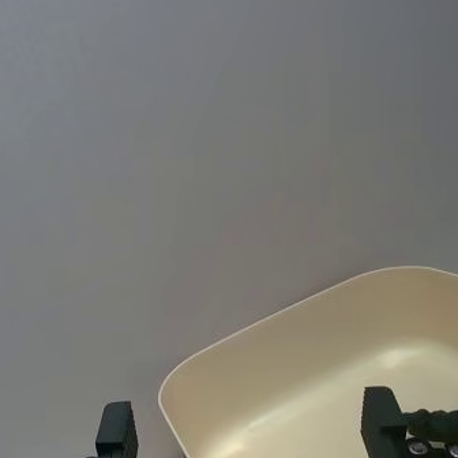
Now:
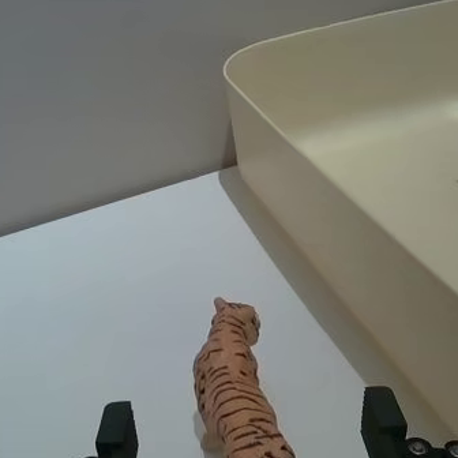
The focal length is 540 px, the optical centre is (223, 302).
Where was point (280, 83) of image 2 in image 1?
[214, 385]
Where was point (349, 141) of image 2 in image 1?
[292, 413]
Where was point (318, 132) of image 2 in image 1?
[262, 413]
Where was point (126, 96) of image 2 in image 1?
[78, 431]
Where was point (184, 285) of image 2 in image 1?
out of view
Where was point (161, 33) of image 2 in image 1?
[99, 377]
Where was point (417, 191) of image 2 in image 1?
out of view
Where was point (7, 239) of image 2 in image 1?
out of view
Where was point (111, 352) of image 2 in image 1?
out of view
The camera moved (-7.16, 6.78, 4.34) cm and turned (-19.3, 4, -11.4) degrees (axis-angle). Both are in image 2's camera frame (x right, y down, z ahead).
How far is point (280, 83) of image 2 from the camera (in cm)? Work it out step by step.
Match in image 1: (214, 385)
Lens distortion: small
Corrected for the turn = (214, 385) rotated by (19.3, -4, 11.4) degrees = (178, 195)
Parallax in y = 195 − 83 = 112 px
Pixels from centre = 195 − 302 = -107 px
Depth = (focal length × move down − pixels from centre × move ahead) ÷ parallax = (540 × 6.78 − (-107) × 4.34) ÷ 112 = (3661.2 − (-464.38)) ÷ 112 = 4125.58 ÷ 112 = 36.8 cm
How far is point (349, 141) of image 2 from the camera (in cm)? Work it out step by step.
Match in image 1: (292, 413)
Lens distortion: small
Corrected for the turn = (292, 413) rotated by (19.3, -4, 11.4) degrees = (248, 238)
Parallax in x = 248 − 349 = -101 px
Pixels from centre = 248 − 223 = 25 px
Depth = (focal length × move right − pixels from centre × move ahead) ÷ parallax = (540 × (-7.16) − 25 × 4.34) ÷ (-101) = (-3866.4 − 108.5) ÷ (-101) = -3974.9 ÷ (-101) = 39.4 cm
